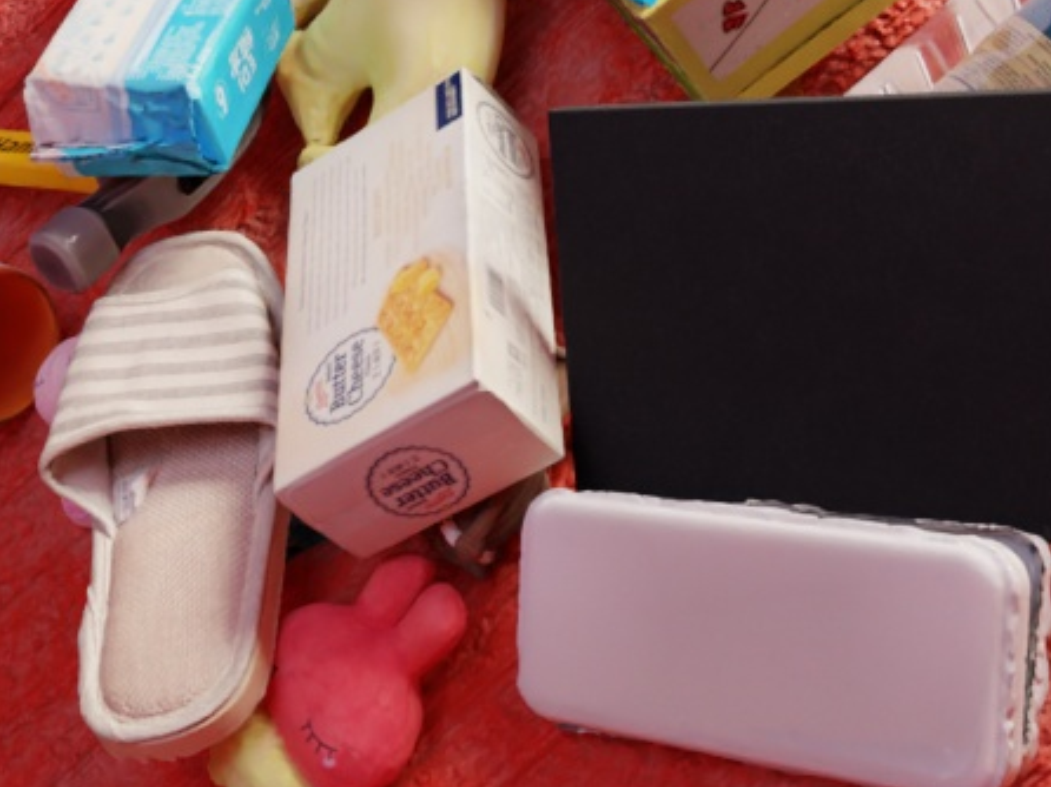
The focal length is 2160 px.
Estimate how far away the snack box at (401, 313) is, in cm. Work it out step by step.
Opposite edges: (419, 93), (419, 533)
Physical size ≈ 18.7 cm
Size in pixels = 533 − 93 = 440 px
Depth = focal length × physical size ÷ size in pixels = 2160 × 18.7 ÷ 440 = 91.8 cm
